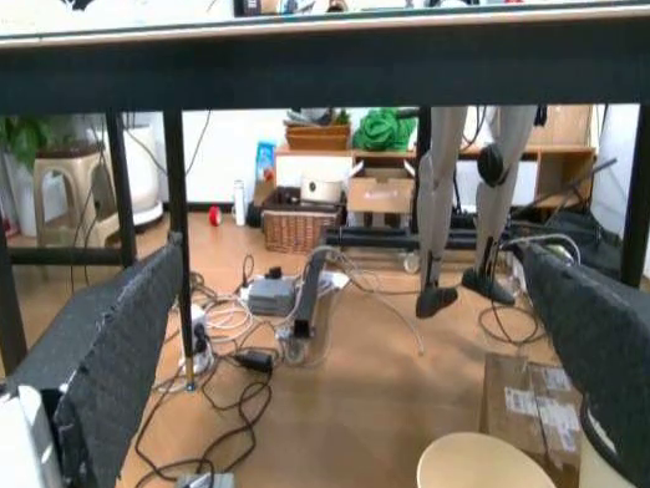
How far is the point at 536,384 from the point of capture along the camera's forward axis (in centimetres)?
96.9

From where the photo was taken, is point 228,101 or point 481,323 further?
point 481,323

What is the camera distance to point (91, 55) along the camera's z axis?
0.296 m

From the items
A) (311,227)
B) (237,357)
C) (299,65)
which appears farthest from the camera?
(311,227)

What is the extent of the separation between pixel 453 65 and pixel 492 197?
1.142 metres

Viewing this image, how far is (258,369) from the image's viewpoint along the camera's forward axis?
1.393 m

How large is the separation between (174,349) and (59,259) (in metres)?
0.856

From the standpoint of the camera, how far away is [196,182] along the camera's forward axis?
289.1cm

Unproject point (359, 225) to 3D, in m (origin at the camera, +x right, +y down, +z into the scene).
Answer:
(0.189, -0.077, 2.246)

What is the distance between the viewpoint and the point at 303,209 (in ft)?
7.338

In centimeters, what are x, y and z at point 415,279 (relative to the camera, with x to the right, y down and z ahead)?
(44.1, 12.8, 199.1)

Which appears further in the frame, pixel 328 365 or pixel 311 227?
pixel 311 227

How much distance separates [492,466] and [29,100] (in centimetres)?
80.2

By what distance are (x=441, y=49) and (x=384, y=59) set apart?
0.037 metres

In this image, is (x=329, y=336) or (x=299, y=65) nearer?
(x=299, y=65)

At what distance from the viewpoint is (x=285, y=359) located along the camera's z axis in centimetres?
145.1

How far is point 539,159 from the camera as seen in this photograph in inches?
92.63

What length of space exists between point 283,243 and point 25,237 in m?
1.705

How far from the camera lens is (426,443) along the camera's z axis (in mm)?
1133

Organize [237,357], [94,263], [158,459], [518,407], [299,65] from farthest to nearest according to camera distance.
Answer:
[94,263] > [237,357] > [158,459] > [518,407] > [299,65]

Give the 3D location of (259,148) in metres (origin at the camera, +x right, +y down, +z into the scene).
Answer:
(-0.425, -0.466, 2.622)

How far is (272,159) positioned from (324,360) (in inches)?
55.37

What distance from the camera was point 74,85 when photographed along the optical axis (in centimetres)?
31.2
